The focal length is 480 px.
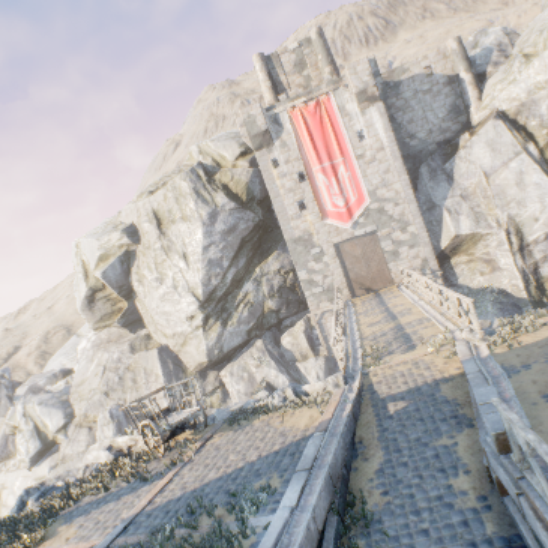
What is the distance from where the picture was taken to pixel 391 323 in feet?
69.2

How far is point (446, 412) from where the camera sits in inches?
470

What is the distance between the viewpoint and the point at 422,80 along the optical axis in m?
34.5

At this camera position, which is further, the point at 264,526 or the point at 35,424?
the point at 35,424

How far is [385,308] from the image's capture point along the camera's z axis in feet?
82.8

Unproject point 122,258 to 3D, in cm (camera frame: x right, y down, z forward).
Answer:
(-1232, -119, 3837)

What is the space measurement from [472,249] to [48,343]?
4933cm

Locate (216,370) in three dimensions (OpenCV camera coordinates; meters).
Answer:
(-4.29, 7.12, 35.24)

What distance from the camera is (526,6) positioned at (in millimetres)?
65127

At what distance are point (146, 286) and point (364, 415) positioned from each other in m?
27.3

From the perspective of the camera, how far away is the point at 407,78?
3460cm

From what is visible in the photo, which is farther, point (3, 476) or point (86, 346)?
point (86, 346)

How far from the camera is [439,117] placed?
34.5 meters

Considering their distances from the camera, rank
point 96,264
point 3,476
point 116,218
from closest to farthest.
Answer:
1. point 3,476
2. point 96,264
3. point 116,218

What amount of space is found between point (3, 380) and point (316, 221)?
97.9 feet

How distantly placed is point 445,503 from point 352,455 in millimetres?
2725

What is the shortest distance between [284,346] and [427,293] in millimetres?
14119

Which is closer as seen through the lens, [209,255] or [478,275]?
[478,275]

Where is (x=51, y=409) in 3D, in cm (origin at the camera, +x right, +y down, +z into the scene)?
(-1685, 1022, 3549)

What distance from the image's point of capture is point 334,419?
1217 cm

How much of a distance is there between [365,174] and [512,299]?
12.0 m

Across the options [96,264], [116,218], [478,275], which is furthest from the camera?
[116,218]

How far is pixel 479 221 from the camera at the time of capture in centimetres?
3132
